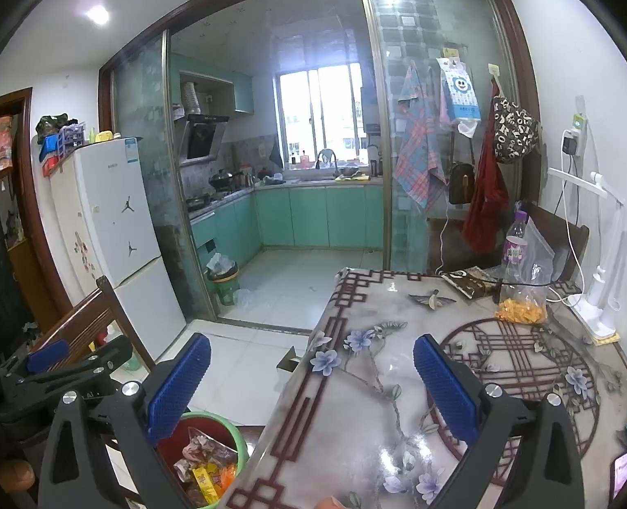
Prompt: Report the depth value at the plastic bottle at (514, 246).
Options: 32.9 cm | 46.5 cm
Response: 46.5 cm

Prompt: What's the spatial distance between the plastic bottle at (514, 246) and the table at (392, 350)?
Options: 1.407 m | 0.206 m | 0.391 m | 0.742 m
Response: 0.391 m

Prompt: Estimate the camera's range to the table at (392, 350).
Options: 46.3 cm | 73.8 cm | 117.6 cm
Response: 46.3 cm

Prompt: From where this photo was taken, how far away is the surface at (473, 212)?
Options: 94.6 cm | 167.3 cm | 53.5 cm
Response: 94.6 cm

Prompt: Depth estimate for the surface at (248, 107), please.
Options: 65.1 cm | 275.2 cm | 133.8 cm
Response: 275.2 cm

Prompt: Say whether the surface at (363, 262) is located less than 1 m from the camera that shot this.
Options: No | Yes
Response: No

